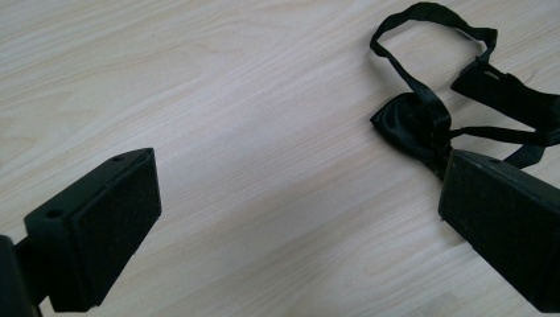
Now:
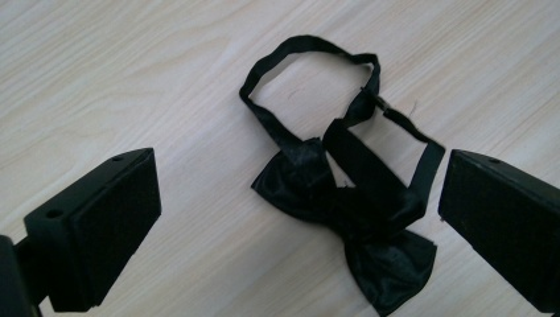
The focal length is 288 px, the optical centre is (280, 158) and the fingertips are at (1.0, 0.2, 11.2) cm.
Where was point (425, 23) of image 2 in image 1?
[535, 17]
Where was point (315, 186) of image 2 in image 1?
[439, 125]
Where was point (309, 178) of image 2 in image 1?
[436, 117]
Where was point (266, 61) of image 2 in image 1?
[397, 17]
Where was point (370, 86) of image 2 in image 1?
[485, 56]
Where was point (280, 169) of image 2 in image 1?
[399, 110]
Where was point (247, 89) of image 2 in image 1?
[377, 36]
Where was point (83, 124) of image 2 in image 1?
[214, 41]
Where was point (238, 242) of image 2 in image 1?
[347, 168]
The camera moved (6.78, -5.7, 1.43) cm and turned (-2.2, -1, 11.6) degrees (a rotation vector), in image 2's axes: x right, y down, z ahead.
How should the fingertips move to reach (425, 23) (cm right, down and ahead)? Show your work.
Same point in image 1: (535, 17)
Lens distortion: small
Without the rotation = (535, 17) rotated by (2.2, 1, -11.6) degrees = (514, -50)
Shift in x = 514 − 425 = 89 px
Pixels from centre = 514 − 280 = 234 px
Depth = (focal length × move right − pixels from centre × move ahead) ÷ shift = (288 × 6.78 − 234 × 1.43) ÷ 89 = (1952.64 − 334.62) ÷ 89 = 1618.02 ÷ 89 = 18.2 cm
Right of the camera ≈ 9.3 cm
Down from the camera ≈ -8.7 cm
From the fingertips = (right, down, depth) − fingertips = (9.3, -8.7, 18.2) − (1.0, 0.2, 11.2) = (8.3, -8.9, 7.0) cm
Would the fingertips close on that exact spot? no
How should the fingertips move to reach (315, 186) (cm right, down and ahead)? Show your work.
Same point in image 1: (439, 125)
Lens distortion: small
Without the rotation = (439, 125) rotated by (2.2, 1, -11.6) degrees = (436, 81)
Shift in x = 436 − 315 = 121 px
Pixels from centre = 436 − 280 = 156 px
Depth = (focal length × move right − pixels from centre × move ahead) ÷ shift = (288 × 6.78 − 156 × 1.43) ÷ 121 = (1952.64 − 223.08) ÷ 121 = 1729.56 ÷ 121 = 14.3 cm
Right of the camera = (x − centre x) × depth ÷ focal length = (315 − 280) × 14.3 ÷ 288 = 1.7 cm
Down from the camera = (y − centre y) × depth ÷ focal length = (186 − 158) × 14.3 ÷ 288 = 1.4 cm
From the fingertips = (right, down, depth) − fingertips = (1.7, 1.4, 14.3) − (1.0, 0.2, 11.2) = (0.7, 1.2, 3.1) cm
Would the fingertips close on that exact spot? no
